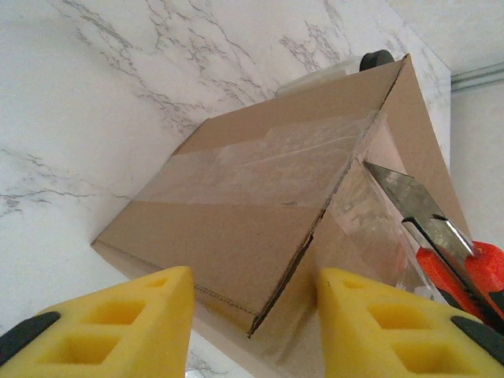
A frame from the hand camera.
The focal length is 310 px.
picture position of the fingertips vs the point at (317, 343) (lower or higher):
Higher
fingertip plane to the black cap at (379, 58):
19.7 cm
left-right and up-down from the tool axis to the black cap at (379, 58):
Right by 9.8 cm / up by 4.2 cm
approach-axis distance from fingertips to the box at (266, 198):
3.1 cm
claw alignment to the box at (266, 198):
Right by 0.4 cm / up by 1.2 cm
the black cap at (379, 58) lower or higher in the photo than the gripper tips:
Higher
